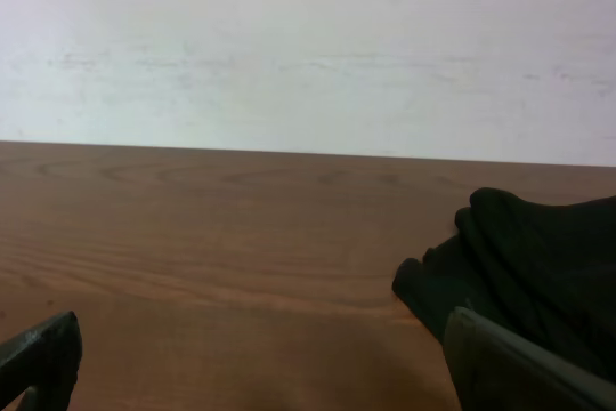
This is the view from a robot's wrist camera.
Ignoring left-right and up-down, how far ahead of the fingers along the gripper's axis is the black garment located at (x=529, y=267)?
A. 12.4 cm
B. 19.1 cm
C. 29.5 cm
D. 45.6 cm
Answer: B.
State whether the black garment located at (x=529, y=267) appears left or right of the gripper.
A. right
B. left
Answer: A.
